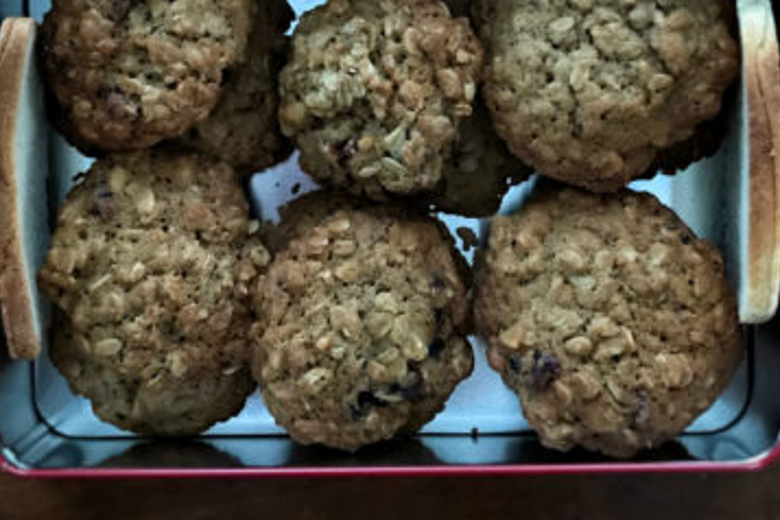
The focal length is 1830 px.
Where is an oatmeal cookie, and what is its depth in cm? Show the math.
Position in the image: (156, 291)
Edge pixels: (151, 149), (160, 433)
Apparent span = √((160 - 151)² + (433 - 149)²) = 284 px
Physical span ≈ 7.8 cm
Depth = focal length · physical span / apparent span = 1830 · 7.8 / 284 = 50.3 cm
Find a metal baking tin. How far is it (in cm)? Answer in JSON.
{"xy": [481, 400], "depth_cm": 53.3}
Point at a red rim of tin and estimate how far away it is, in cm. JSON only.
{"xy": [387, 470], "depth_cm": 48.9}
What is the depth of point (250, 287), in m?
0.505
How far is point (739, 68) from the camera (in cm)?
49.7
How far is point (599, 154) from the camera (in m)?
0.497
